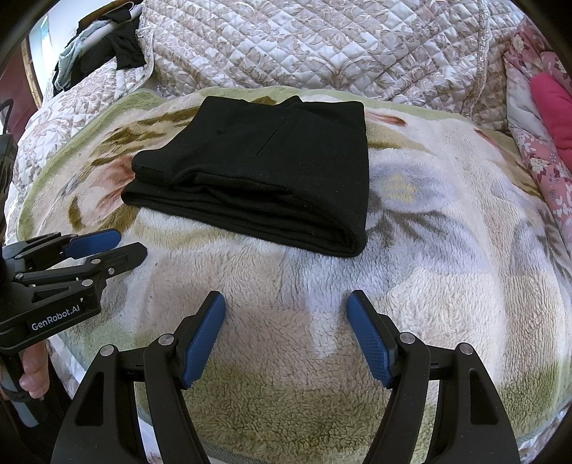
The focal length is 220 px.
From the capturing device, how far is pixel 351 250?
0.125 meters

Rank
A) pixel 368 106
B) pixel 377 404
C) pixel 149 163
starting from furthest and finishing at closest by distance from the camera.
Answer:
pixel 368 106 > pixel 149 163 > pixel 377 404

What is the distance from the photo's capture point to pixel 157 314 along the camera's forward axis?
11.5 cm

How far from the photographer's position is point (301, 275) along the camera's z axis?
126 millimetres

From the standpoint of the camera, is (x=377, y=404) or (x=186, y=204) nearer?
(x=377, y=404)

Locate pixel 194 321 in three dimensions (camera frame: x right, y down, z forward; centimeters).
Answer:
(-3.9, 3.6, 8.5)

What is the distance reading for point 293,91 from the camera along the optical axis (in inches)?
13.00

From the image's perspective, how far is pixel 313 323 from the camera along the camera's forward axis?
109 millimetres

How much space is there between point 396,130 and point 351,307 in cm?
22.4

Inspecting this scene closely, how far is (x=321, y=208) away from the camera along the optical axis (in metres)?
0.113

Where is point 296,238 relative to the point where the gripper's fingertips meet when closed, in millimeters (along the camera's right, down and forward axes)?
(6, -37, 6)

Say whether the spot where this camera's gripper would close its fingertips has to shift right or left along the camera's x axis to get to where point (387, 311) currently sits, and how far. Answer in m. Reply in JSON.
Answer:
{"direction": "right", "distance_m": 0.056}

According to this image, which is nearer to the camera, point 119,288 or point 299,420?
point 299,420

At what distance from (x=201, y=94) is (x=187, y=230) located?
0.335 metres

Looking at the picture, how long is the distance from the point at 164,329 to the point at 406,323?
14.0 centimetres

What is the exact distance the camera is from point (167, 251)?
14.3 centimetres

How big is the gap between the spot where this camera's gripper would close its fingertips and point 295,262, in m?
0.023

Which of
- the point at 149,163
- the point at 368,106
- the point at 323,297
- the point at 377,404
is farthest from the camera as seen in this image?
the point at 368,106

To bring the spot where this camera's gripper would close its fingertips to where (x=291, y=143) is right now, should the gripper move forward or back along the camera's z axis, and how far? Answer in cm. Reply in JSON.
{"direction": "forward", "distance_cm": 4.5}

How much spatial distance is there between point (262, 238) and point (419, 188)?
14.2 cm

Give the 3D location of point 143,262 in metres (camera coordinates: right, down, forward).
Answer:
(-0.106, 0.017, 0.141)

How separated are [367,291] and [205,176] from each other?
0.124 metres

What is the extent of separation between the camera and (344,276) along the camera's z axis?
0.124 m

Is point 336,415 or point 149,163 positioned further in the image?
point 149,163

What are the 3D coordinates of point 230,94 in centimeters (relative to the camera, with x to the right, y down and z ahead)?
(-10.4, -28.2, 34.8)

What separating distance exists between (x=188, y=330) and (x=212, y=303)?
23mm

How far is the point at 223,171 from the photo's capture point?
12.9 cm
